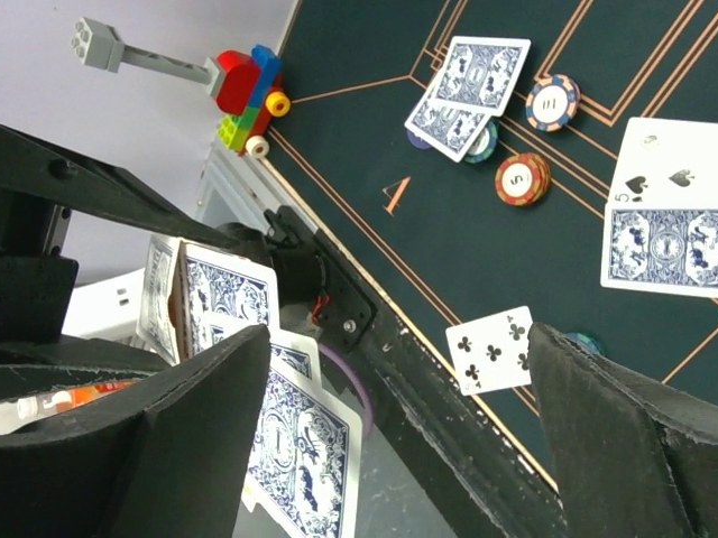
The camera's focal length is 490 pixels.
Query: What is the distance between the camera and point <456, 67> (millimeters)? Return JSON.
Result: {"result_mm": 432}
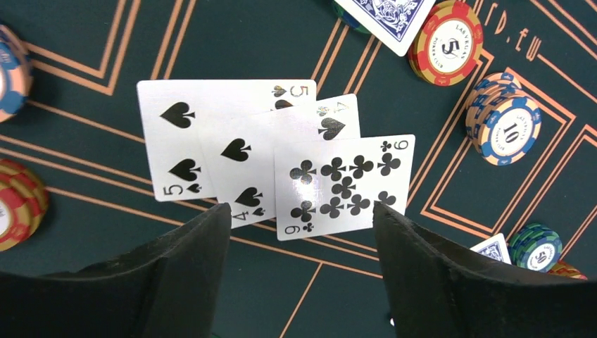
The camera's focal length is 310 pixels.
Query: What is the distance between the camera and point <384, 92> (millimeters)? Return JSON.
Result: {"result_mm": 174}
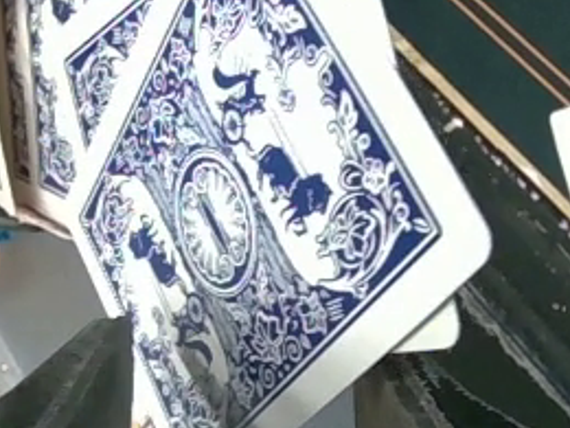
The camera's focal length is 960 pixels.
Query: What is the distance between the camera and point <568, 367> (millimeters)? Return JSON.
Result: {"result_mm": 425}
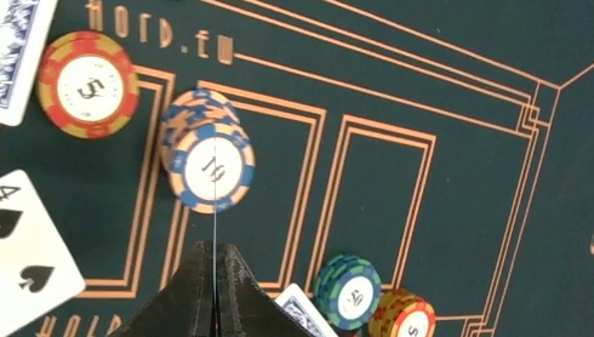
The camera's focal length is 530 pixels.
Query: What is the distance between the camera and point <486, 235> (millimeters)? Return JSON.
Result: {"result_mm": 403}
